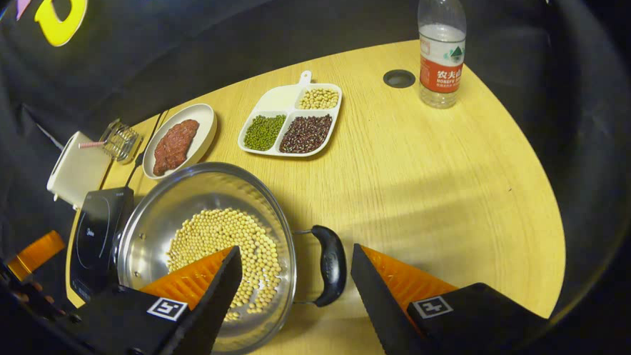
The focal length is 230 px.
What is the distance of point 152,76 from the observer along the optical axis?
43.9 centimetres

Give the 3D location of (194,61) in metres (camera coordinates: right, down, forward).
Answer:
(-0.289, -0.314, 0.426)

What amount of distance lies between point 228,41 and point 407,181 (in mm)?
475

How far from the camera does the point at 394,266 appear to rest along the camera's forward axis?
0.384 feet

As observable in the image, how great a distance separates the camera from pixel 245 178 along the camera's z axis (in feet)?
0.789

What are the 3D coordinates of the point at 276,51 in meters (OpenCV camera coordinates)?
(-0.082, -0.316, 0.429)

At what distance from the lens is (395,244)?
0.217 metres

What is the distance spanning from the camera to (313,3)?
0.322 m

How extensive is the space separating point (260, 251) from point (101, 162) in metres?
0.634

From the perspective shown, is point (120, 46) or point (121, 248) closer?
point (121, 248)

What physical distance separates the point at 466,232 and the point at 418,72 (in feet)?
1.010

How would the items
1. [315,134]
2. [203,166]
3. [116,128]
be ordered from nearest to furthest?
[203,166] → [315,134] → [116,128]

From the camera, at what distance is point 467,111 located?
10.55 inches

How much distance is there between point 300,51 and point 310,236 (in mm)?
429

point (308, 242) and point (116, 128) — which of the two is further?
point (116, 128)

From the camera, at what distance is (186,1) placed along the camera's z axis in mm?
274

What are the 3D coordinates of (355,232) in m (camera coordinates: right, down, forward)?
(0.044, 0.067, 0.238)

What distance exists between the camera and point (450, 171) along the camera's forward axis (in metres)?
0.237

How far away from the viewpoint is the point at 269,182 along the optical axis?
12.09 inches

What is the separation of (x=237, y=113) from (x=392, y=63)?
32.8 centimetres

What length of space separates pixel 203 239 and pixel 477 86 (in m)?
0.509

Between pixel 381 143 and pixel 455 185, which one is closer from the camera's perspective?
pixel 455 185

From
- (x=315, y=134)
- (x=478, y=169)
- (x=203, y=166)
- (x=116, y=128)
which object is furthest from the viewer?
(x=116, y=128)
